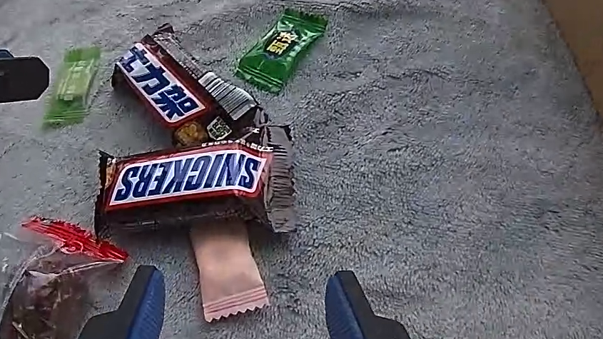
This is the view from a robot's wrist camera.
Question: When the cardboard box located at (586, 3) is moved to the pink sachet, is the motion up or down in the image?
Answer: down

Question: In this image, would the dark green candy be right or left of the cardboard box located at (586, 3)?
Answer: left

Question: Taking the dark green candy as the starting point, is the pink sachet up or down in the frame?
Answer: down

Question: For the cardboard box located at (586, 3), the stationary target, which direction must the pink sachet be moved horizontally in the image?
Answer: right

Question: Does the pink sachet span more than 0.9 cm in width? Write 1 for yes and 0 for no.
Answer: 1

